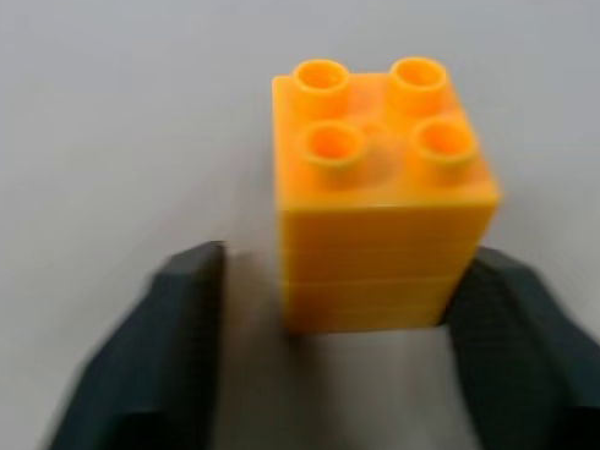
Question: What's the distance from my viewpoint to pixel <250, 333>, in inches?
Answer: 3.6 inches or so.

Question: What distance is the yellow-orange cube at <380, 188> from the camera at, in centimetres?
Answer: Estimated at 7.1 centimetres.

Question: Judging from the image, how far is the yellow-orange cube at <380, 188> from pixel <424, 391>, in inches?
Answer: 1.6 inches

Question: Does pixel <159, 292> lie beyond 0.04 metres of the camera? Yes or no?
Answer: yes

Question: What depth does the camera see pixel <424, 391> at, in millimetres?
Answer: Somewhere near 88 millimetres.

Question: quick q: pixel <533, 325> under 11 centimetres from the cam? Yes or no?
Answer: yes

